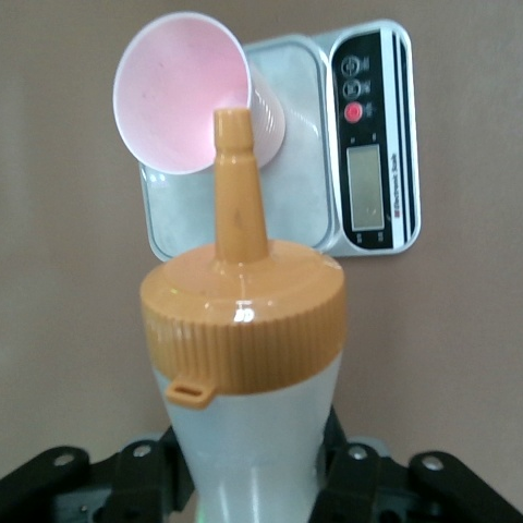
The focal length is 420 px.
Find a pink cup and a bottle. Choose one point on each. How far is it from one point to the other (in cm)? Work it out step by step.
Pink cup: at (184, 70), depth ≈ 23.9 cm
Bottle: at (244, 311), depth ≈ 8.4 cm
Difference in the image plane ≈ 13.0 cm
Depth difference = 23.9 - 8.4 = 15.5 cm
Straight-line distance = sqrt(difference in the image plane^2 + depth difference^2) = sqrt(13.0^2 + 15.5^2) = 20.2 cm
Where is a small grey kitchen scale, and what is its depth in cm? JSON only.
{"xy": [339, 184], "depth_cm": 28.4}
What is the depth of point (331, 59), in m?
0.276
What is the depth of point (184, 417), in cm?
9.8
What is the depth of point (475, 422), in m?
0.299
